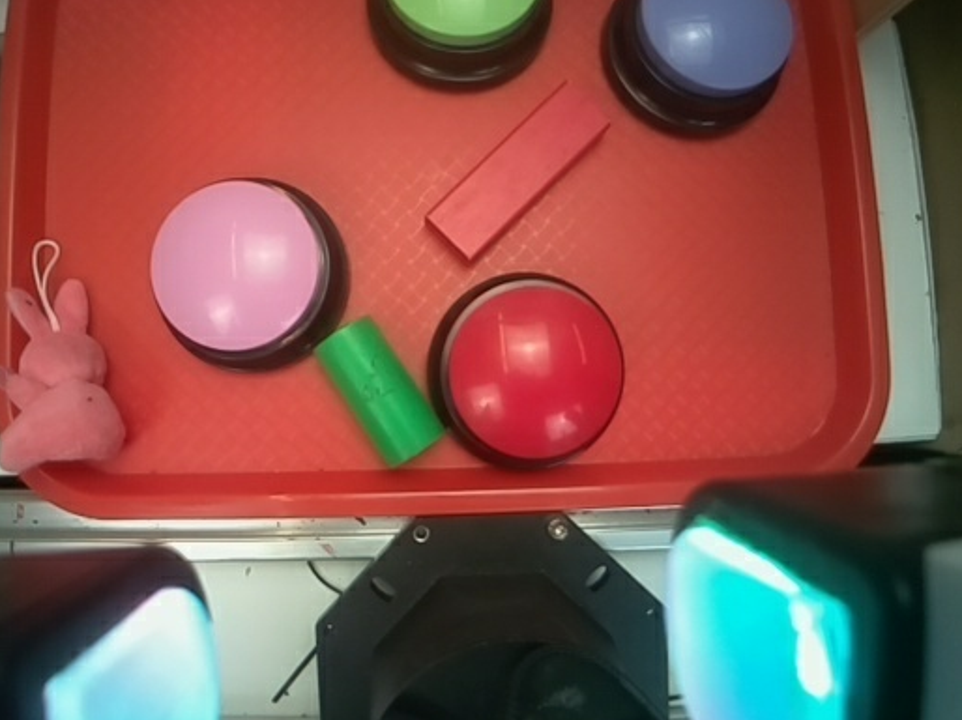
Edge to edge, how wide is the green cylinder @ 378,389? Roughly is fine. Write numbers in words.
three centimetres
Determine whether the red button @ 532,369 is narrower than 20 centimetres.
yes
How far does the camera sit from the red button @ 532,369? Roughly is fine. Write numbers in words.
twenty-five centimetres
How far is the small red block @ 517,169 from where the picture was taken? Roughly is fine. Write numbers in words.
twenty-eight centimetres
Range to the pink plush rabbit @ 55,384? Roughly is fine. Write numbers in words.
twenty-six centimetres
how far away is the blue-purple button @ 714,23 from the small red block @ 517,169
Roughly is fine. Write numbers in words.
ten centimetres
